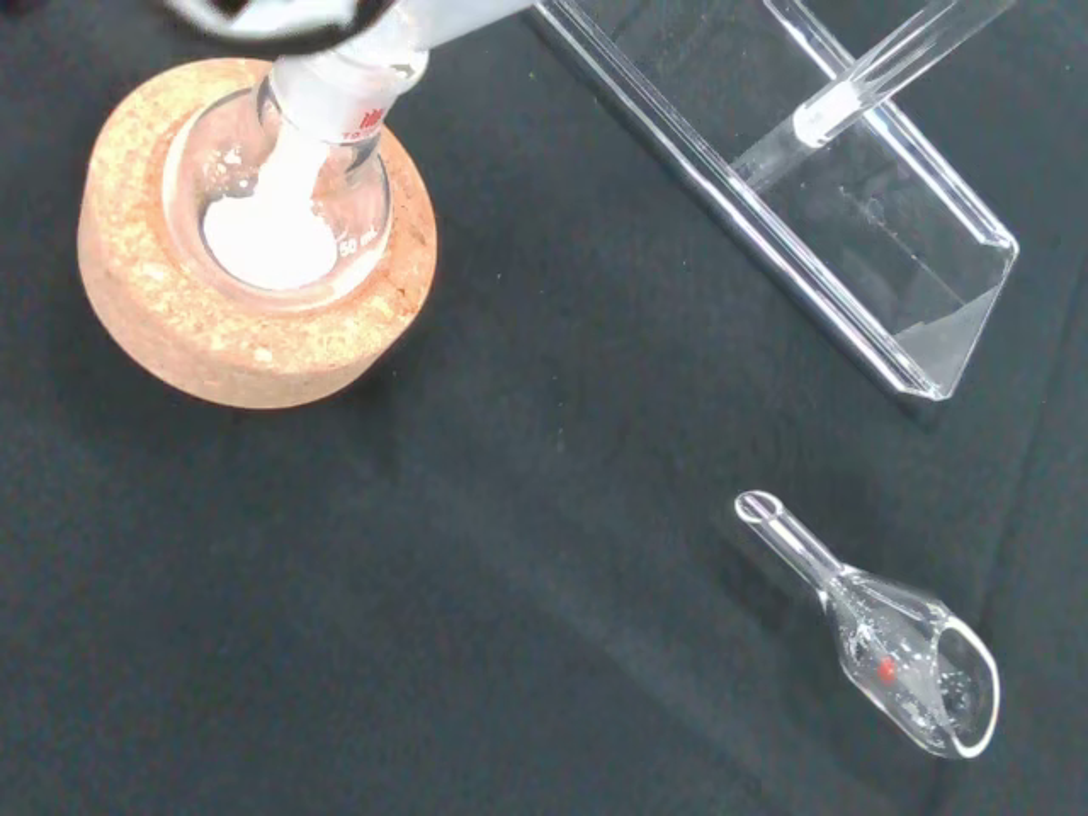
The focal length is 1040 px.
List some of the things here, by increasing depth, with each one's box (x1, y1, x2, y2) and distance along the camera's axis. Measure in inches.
cork ring stand: [78, 60, 437, 408], 8.8 in
glass round-bottom flask: [163, 78, 391, 311], 8.8 in
white powder: [202, 121, 338, 291], 8.9 in
glass weighing funnel: [734, 491, 1000, 758], 11.9 in

